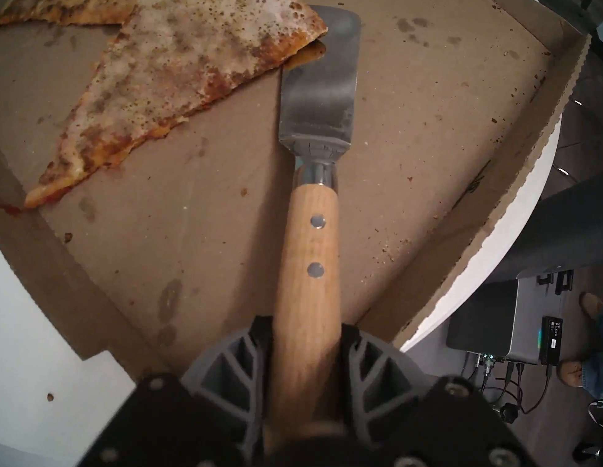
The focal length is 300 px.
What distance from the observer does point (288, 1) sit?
193mm

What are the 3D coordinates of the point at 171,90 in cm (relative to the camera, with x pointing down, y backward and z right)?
(-8.7, -17.6, -7.9)

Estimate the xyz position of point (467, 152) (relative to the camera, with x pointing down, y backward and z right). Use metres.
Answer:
(-0.057, -0.199, 0.115)

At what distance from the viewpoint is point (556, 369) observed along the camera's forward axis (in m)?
0.93

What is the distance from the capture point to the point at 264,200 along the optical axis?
175 millimetres

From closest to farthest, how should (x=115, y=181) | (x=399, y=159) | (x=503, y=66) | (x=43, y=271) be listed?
(x=43, y=271), (x=115, y=181), (x=399, y=159), (x=503, y=66)

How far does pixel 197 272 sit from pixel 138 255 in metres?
0.03

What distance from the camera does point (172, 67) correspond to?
177 mm

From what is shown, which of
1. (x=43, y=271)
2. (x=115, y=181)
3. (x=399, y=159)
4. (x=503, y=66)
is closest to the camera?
(x=43, y=271)

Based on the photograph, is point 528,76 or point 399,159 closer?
point 399,159

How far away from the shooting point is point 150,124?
17.3 cm

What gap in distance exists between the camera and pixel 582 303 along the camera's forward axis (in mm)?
994

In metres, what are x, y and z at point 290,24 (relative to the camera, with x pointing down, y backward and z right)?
(-0.141, -0.193, -0.008)

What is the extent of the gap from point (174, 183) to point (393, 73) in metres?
0.17

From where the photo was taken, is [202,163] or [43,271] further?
[202,163]

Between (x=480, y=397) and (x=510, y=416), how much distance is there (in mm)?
932

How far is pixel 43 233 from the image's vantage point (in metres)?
0.15

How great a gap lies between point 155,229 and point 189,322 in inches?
2.18

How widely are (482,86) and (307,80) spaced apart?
142 mm

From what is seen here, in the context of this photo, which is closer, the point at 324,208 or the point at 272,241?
the point at 324,208

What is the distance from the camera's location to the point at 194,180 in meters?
0.17

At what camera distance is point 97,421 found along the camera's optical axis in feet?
0.44

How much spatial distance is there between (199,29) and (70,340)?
0.630ft
